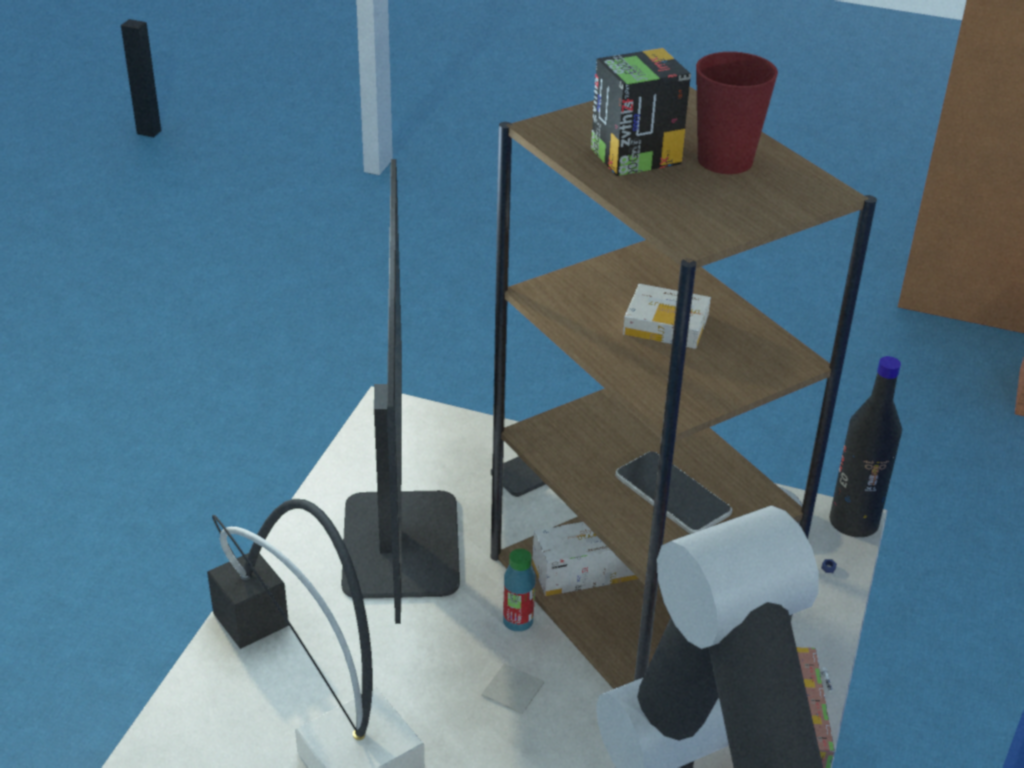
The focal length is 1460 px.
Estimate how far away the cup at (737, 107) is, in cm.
161.7
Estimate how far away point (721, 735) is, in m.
1.65
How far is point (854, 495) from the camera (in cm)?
215.0
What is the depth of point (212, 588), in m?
2.00
